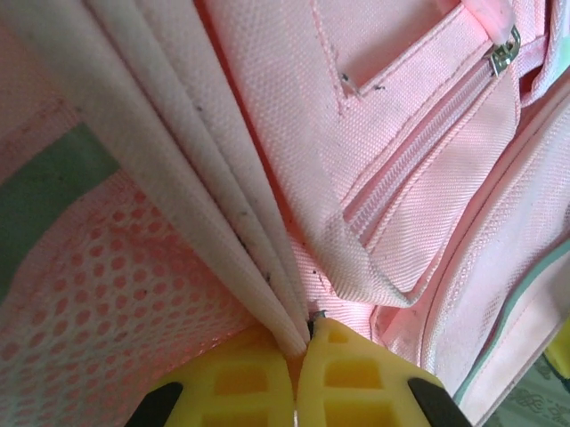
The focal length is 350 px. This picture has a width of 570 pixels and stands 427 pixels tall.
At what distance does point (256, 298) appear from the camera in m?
0.070

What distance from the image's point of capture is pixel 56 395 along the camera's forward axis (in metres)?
0.067

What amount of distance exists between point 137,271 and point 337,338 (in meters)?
0.046

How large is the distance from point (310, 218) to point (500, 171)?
91mm

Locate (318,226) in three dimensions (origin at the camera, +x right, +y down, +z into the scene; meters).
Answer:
(0.007, 0.003, 0.086)

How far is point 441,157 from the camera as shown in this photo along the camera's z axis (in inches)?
4.46

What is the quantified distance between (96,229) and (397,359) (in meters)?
0.065

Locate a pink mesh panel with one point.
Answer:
(98,294)

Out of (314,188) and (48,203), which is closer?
(48,203)

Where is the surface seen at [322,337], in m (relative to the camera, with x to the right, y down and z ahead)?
(0.008, 0.029, 0.080)

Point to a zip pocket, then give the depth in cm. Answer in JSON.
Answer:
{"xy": [419, 169], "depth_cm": 10.9}

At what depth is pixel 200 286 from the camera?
0.075m

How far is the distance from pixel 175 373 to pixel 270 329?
21mm

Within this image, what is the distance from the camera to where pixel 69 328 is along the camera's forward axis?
65 mm

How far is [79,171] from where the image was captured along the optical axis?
63 millimetres

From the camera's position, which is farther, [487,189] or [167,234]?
[487,189]

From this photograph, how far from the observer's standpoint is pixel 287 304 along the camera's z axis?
7.6 centimetres

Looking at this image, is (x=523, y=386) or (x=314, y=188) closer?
(x=314, y=188)

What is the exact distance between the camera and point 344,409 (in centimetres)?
5.9

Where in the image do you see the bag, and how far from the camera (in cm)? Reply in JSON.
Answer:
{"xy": [267, 107], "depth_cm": 7.2}
